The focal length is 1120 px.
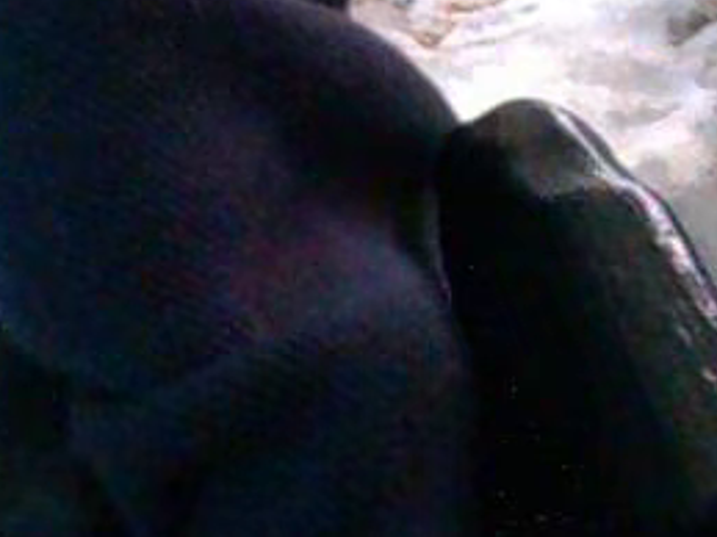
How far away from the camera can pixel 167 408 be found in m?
0.065

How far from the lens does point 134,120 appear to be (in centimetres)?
6.6

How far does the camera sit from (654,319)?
0.069m

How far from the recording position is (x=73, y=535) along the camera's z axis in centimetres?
6.4

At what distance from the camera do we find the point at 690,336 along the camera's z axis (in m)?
0.069

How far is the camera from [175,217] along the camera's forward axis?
0.066m

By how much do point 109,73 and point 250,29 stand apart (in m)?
0.012

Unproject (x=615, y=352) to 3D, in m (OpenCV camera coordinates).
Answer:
(0.015, 0.005, 0.069)

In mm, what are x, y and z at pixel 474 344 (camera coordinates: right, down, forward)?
(8, 5, 79)

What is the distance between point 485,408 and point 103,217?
0.028 m

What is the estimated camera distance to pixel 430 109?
0.091m

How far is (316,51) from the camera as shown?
0.261 feet

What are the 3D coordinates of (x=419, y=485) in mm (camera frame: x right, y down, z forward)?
(3, 13, 69)

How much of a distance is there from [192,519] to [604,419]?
0.080 ft

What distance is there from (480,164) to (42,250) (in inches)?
1.34

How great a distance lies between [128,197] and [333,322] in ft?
0.048

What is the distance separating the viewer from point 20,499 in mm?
62
